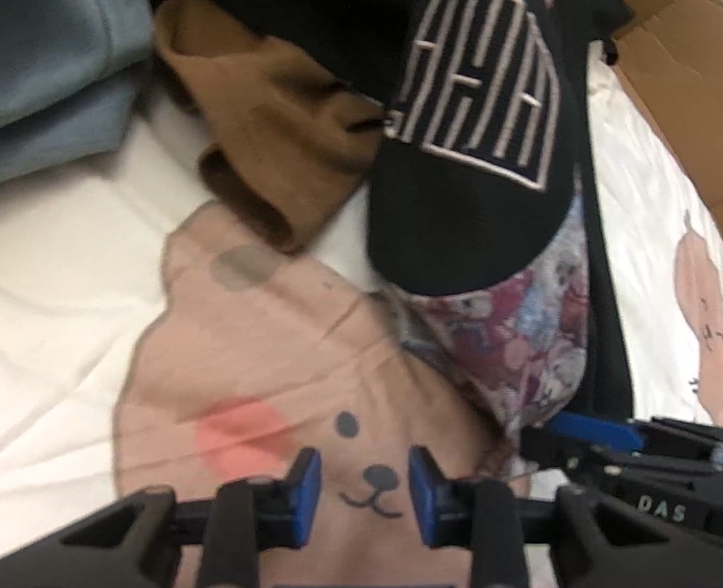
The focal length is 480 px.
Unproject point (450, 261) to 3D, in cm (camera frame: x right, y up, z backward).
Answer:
(3.3, 1.2, -17.5)

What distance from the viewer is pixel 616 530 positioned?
0.244 ft

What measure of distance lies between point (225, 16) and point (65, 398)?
0.175 metres

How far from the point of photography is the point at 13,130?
0.461ft

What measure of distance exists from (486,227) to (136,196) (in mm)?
141

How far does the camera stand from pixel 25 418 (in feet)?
0.414

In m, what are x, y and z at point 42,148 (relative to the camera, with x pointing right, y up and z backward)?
(-0.126, 0.061, -0.149)

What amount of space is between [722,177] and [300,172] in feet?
2.517

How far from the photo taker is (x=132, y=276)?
0.551 feet

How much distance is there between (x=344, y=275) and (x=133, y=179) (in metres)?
0.104

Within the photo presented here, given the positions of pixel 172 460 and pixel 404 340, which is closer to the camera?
pixel 172 460

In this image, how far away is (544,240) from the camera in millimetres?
164

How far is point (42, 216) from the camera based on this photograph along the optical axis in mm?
157

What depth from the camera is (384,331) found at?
0.696ft

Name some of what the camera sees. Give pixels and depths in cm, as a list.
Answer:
- cream bedsheet (18, 313): 14.0 cm

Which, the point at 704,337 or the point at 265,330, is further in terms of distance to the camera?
the point at 704,337

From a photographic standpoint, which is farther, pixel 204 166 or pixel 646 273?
pixel 646 273

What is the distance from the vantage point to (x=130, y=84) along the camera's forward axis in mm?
178
